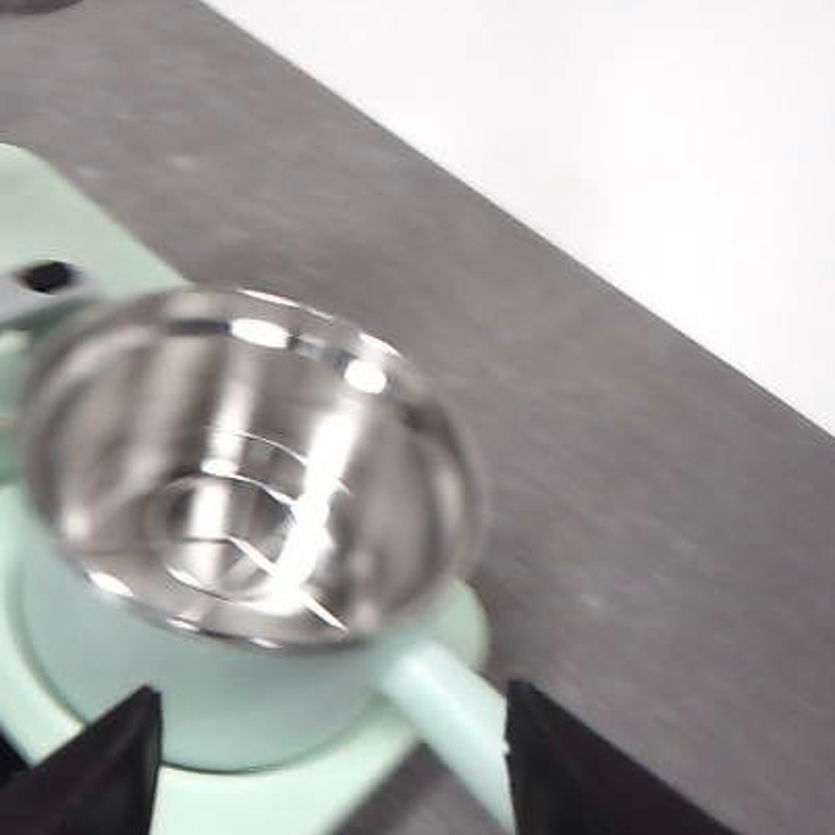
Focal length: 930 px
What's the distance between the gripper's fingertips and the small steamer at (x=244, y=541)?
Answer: 23.0 cm.
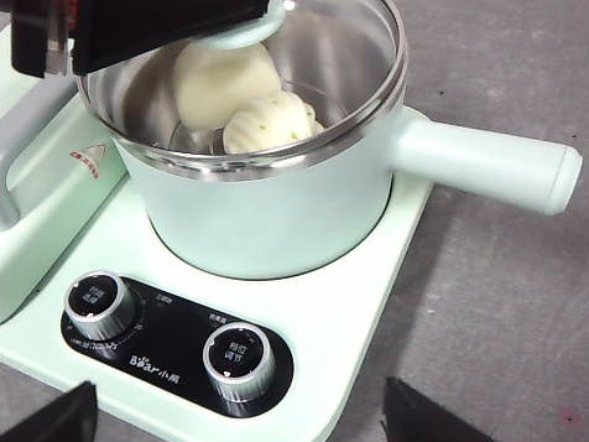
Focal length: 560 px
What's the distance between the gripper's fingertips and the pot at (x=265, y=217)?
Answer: 15.3 cm.
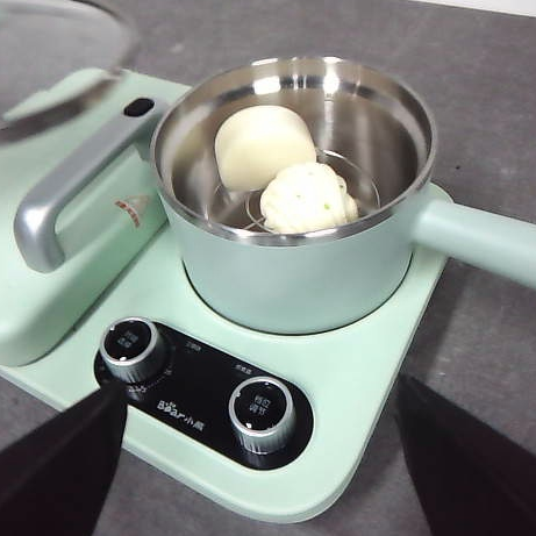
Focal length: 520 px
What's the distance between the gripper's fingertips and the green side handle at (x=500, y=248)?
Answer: 18.4 cm.
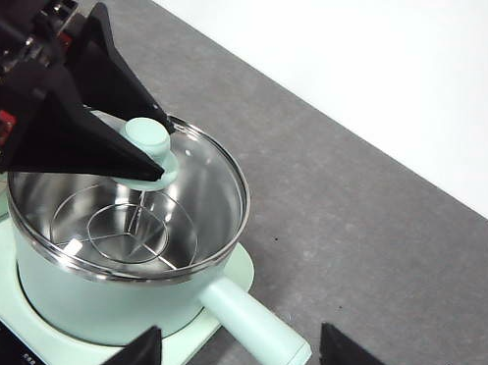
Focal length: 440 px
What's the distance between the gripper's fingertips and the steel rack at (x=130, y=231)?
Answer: 23.9 cm.
